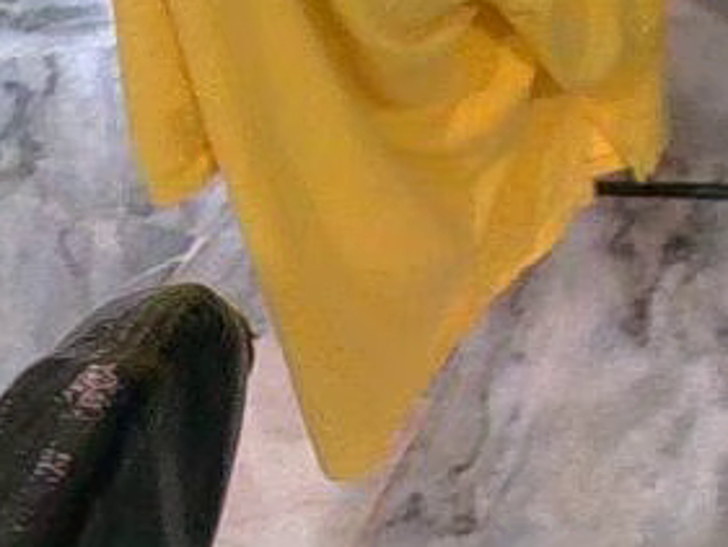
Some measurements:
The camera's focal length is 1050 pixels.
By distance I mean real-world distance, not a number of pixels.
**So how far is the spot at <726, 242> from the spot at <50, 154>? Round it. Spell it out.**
seventy-four centimetres

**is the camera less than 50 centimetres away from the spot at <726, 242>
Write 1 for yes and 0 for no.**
0

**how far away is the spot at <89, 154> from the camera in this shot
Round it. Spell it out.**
one hundred nineteen centimetres

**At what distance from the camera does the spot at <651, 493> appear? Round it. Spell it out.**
eighty-six centimetres

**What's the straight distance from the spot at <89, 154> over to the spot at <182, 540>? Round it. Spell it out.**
one hundred fifteen centimetres

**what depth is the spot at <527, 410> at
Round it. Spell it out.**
ninety-three centimetres

